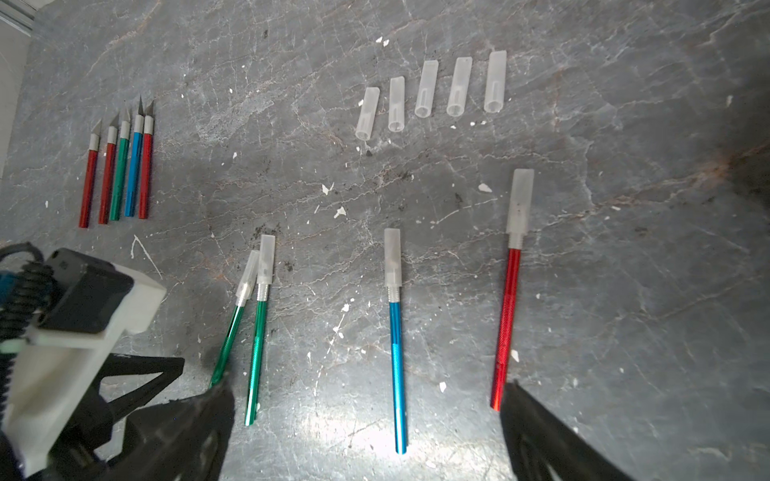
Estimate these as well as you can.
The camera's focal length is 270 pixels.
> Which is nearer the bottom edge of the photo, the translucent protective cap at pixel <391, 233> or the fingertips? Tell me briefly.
The fingertips are nearer the bottom of the photo than the translucent protective cap at pixel <391, 233>.
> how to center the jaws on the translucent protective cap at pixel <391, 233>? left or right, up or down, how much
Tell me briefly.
About 14 millimetres to the right and 3 millimetres up.
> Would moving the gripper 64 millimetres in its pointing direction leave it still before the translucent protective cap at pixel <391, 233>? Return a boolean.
True
